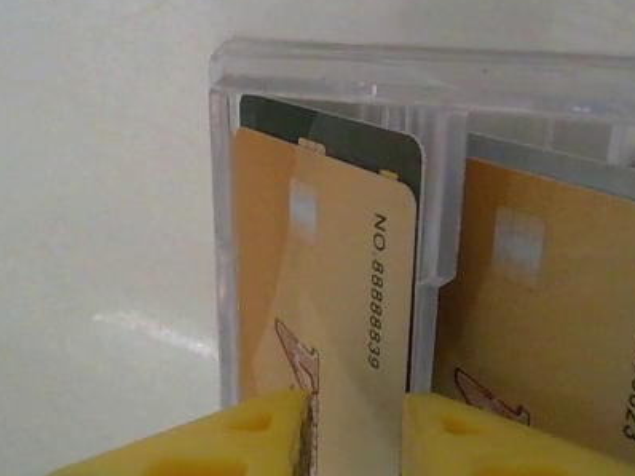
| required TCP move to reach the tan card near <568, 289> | 0.03 m right, 0.02 m up, 0.00 m forward |
